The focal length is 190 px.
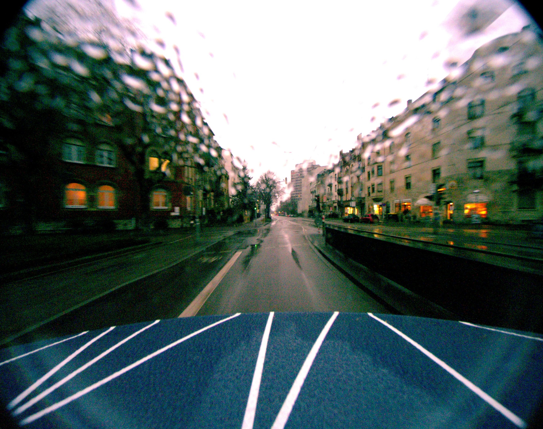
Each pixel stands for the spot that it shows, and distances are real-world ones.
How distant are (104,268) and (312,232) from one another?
13.5 metres

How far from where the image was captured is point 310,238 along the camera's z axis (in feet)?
40.7

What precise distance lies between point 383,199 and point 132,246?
39.6 metres

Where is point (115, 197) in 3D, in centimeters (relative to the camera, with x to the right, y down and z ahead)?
(-1521, -188, 1852)

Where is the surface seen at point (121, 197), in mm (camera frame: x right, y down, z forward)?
(-14800, -1888, 18704)

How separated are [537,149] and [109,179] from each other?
139ft

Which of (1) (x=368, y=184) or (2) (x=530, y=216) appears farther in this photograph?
(1) (x=368, y=184)

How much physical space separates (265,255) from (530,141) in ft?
97.7

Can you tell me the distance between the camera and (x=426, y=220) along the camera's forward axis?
44.5 ft

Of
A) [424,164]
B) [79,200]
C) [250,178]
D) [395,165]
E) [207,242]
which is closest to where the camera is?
[207,242]

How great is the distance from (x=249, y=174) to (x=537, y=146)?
37.4 m

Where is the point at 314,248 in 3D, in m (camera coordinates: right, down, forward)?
(1.94, 1.45, 8.80)

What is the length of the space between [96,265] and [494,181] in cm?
3375

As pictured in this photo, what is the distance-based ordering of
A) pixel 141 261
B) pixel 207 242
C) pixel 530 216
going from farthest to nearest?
pixel 530 216 > pixel 207 242 > pixel 141 261

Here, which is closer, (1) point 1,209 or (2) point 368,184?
(1) point 1,209

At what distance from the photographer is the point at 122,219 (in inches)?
737

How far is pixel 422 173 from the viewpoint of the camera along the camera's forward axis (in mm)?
27294

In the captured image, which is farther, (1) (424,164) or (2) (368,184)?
(2) (368,184)

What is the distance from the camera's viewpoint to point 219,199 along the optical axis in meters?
30.0

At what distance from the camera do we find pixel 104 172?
17.9 m

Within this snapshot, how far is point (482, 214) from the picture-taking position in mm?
23071

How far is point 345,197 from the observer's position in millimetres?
55137

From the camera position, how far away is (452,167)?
75.2 feet
